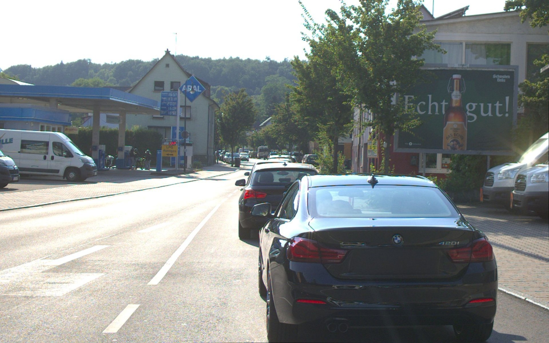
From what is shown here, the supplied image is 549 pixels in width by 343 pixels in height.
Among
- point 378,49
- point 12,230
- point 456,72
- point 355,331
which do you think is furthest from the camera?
point 456,72

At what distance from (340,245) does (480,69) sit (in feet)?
82.0

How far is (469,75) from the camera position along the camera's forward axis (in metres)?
30.9

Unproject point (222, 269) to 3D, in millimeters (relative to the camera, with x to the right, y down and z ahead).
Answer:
(-689, 1390, 13471)

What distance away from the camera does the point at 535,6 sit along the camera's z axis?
30395 millimetres

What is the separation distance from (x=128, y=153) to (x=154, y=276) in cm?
6776

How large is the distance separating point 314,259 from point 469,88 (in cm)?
2483

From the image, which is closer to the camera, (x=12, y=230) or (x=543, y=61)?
(x=12, y=230)

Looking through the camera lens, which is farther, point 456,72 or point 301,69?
point 301,69

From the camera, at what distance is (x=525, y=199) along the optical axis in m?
23.4

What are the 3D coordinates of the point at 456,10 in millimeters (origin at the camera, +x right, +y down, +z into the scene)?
(7474, -6340, 39760)

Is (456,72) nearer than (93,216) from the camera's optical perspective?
No

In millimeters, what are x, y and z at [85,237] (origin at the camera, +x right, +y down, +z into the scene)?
(-3568, 1321, 18625)

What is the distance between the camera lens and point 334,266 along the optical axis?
6887 millimetres

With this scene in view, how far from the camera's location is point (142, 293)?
11223 mm

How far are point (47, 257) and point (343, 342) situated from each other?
8987mm

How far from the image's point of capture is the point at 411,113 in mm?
31029

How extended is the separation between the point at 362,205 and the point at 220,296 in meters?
2.28

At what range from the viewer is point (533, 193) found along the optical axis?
22459 mm

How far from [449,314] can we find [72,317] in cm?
417

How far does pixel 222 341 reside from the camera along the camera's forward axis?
8.27 m

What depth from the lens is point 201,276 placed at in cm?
1276

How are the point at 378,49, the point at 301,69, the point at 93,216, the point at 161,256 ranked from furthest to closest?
1. the point at 301,69
2. the point at 378,49
3. the point at 93,216
4. the point at 161,256
